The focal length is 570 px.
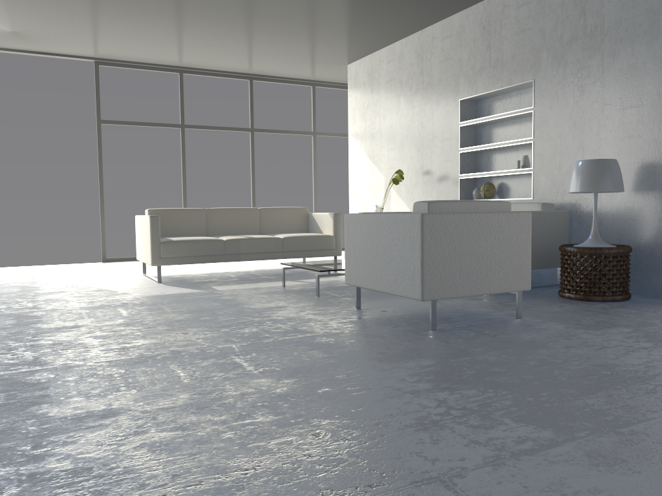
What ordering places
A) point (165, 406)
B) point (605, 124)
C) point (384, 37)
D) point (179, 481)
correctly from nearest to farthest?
point (179, 481) < point (165, 406) < point (605, 124) < point (384, 37)

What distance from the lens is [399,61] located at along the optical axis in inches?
252

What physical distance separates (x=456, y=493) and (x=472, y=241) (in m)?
1.88

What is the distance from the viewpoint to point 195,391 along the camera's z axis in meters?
1.97

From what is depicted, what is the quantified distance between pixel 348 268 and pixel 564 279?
5.04ft

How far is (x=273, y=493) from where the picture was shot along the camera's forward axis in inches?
49.0

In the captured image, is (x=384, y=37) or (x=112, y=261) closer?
(x=384, y=37)

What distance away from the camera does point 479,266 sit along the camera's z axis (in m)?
3.00

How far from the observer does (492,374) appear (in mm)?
2122

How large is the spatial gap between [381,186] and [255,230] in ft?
5.65

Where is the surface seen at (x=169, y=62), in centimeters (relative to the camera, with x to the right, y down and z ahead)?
(-203, -233, 720)

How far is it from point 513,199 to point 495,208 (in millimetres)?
1998

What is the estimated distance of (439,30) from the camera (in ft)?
18.9

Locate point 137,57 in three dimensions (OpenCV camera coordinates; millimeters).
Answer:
(-2345, -2313, 6942)

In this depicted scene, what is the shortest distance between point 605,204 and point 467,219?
1.80m

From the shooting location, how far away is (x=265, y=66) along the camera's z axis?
24.6 ft

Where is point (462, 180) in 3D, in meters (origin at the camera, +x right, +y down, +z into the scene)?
(1.29, -0.66, 5.61)

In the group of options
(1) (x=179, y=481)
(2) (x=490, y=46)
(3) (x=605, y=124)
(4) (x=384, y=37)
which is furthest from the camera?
(4) (x=384, y=37)

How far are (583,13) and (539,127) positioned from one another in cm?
89

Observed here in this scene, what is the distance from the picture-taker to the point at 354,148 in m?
7.38

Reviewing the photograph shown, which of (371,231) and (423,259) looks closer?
(423,259)

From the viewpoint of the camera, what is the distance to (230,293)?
431 centimetres

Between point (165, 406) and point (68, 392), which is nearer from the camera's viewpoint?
point (165, 406)
